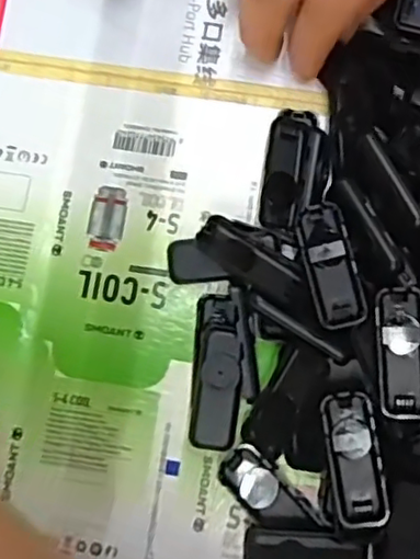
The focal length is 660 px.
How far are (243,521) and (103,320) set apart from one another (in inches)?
3.71

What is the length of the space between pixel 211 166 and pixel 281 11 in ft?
0.24

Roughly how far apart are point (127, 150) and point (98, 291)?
0.197ft

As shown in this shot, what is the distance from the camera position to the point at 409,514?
0.831ft

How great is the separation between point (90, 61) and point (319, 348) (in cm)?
15.5

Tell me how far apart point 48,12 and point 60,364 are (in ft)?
0.49

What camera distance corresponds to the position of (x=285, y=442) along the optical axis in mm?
270

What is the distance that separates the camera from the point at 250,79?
0.910 ft

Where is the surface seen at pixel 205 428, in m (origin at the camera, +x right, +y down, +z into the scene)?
(-0.001, 0.056, 0.267)

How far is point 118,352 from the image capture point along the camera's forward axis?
0.28 m

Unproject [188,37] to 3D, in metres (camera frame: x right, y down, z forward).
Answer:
(-0.010, -0.106, 0.279)

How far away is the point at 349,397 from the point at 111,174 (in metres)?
0.13

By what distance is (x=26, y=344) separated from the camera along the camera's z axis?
28.1 cm

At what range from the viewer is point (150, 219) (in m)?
0.28

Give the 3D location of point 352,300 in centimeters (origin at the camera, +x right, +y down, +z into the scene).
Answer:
(5.4, 0.8, 25.4)

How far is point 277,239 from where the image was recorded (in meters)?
0.27

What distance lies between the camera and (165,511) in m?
0.28

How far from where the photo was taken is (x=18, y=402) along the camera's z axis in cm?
28.1
